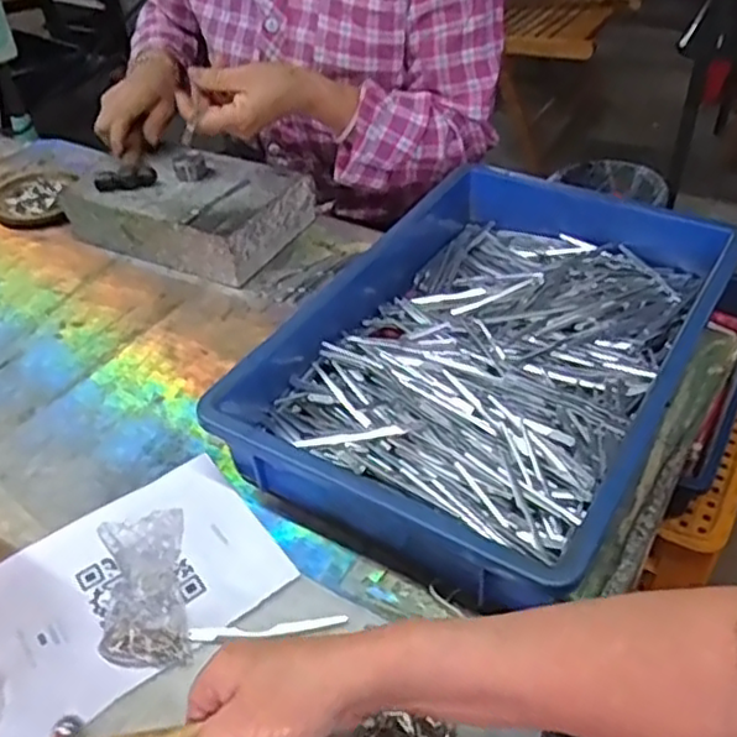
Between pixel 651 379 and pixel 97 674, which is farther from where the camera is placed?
pixel 651 379

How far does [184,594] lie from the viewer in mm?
516

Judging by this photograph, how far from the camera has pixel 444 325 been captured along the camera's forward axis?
0.672 m

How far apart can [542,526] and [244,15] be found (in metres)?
0.666

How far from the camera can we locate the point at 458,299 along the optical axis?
2.321 feet

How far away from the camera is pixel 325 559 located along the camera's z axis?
1.773 ft

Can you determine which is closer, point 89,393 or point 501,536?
point 501,536

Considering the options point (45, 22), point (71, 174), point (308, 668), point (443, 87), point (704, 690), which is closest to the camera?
point (704, 690)

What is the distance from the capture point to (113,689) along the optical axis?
47.0cm

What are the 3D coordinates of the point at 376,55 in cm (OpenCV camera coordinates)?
(0.9, -33.2, 81.6)

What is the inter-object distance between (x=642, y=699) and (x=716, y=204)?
165.1 centimetres

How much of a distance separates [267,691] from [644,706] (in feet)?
0.553

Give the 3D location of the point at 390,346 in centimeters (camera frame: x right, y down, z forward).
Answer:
(1.8, -1.8, 64.4)

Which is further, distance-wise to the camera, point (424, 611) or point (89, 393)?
point (89, 393)

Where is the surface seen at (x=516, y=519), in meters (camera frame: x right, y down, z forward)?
(0.099, 0.101, 0.514)

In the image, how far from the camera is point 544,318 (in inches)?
26.49

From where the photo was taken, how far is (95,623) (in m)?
0.507

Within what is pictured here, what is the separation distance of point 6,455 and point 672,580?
27.45 inches

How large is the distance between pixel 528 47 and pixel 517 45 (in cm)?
2.7

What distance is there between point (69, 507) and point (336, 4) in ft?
1.862

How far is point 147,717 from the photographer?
0.465m

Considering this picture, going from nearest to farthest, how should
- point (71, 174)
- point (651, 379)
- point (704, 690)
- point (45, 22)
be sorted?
point (704, 690)
point (651, 379)
point (71, 174)
point (45, 22)

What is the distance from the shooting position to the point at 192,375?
67.6 centimetres
